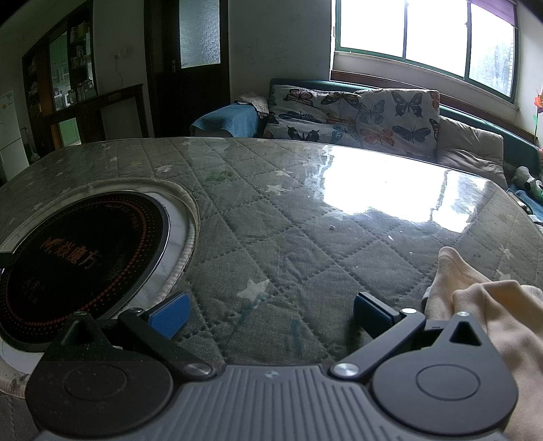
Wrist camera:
Operator: depth of point (415, 137)
Reply in plain English.
Robot: Roughly 4.4 feet from the viewpoint.
Operator: Looking at this photo, what's the depth of point (89, 200)? Reply in plain English.
Robot: The depth is 0.9 feet.
Operator: Estimate the true distance between point (93, 269) and point (199, 98). Reply in plain English.
Robot: Roughly 7.9 feet in a straight line.
